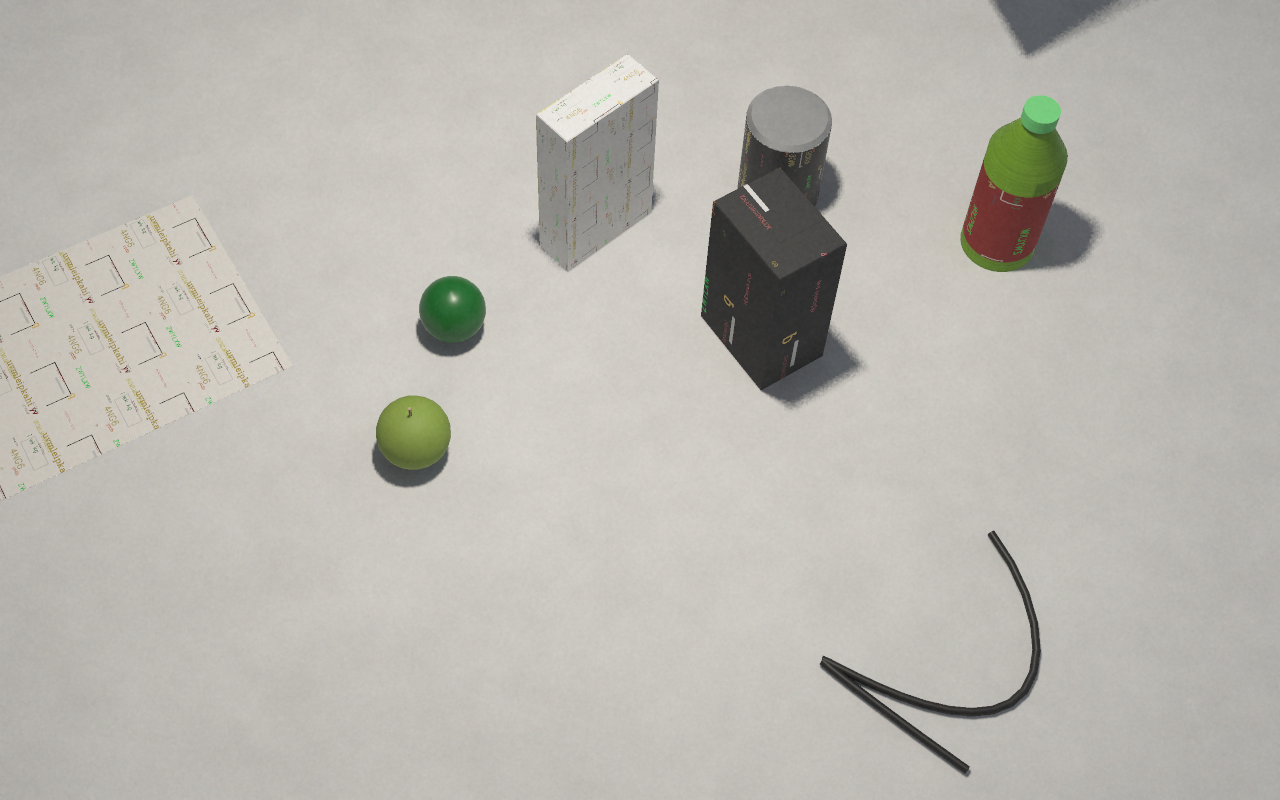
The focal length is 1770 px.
3D distance between the box at (771,277) and the ball at (452,309) (meters): 0.28
camera depth of the bottle at (1015,188) (meters): 1.48
the box at (771,277) z-depth (meters): 1.37
the can at (786,138) camera range (meters): 1.51
true distance the point at (906,238) to the can at (786,138) (meters): 0.16
the ball at (452,309) depth estimate (meters): 1.48
